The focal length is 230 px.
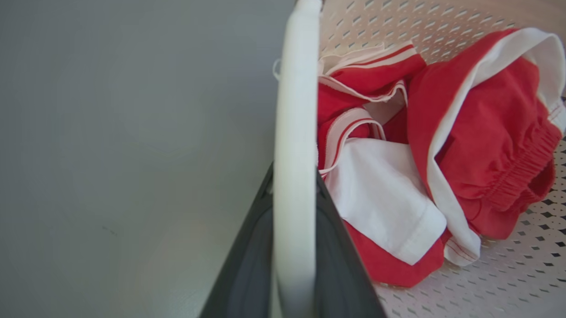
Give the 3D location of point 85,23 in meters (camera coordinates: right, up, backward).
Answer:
(-0.318, 0.219, -0.339)

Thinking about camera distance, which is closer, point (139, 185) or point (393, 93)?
point (393, 93)

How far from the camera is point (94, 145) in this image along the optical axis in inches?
10.07

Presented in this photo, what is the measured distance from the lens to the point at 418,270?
0.171m

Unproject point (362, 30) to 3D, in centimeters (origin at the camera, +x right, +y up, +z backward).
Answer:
(6.3, 10.2, -17.2)

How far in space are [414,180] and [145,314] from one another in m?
0.285

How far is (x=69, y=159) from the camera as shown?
0.816 feet

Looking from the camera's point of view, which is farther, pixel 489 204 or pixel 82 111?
pixel 82 111

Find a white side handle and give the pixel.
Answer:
(293,110)

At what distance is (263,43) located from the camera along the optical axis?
0.274 m

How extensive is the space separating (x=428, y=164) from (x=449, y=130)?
25 mm

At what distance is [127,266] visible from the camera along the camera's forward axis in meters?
0.232

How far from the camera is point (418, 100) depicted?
16.3 cm

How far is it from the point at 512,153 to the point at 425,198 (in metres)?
0.070

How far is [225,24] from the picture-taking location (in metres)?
0.290

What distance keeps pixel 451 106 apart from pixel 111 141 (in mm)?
331

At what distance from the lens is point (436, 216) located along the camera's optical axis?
156mm
